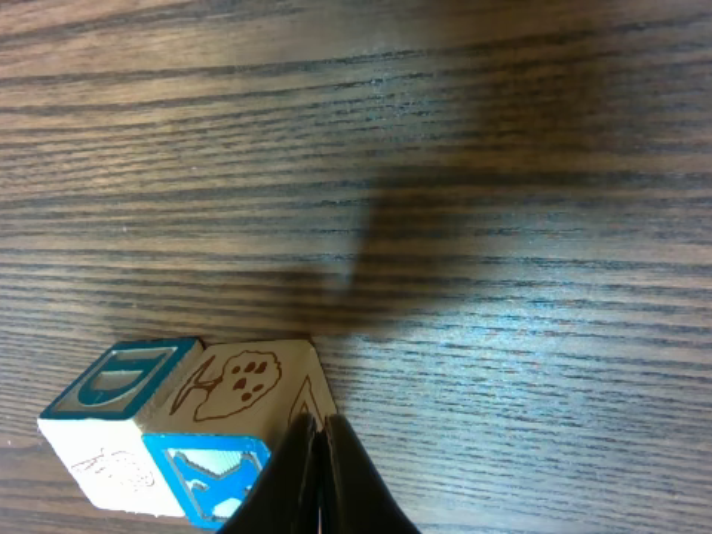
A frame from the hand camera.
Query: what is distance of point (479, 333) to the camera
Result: 10.2 centimetres
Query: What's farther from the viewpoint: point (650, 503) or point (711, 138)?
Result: Point (650, 503)
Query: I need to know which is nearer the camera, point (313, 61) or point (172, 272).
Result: Point (313, 61)
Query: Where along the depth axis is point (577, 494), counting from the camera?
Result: 11.7 centimetres
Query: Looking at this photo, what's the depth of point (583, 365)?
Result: 10.0 centimetres
